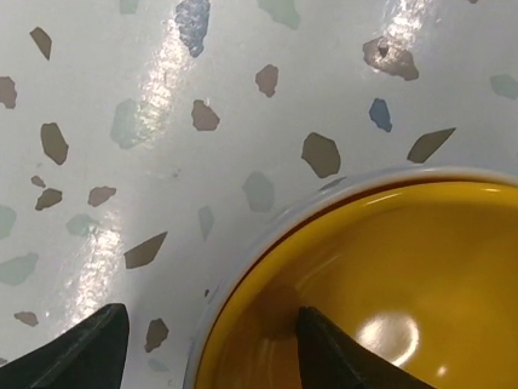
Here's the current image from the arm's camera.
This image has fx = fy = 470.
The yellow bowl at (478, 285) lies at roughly 13.5cm from the camera.
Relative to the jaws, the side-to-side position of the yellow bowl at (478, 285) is 7.8cm right.
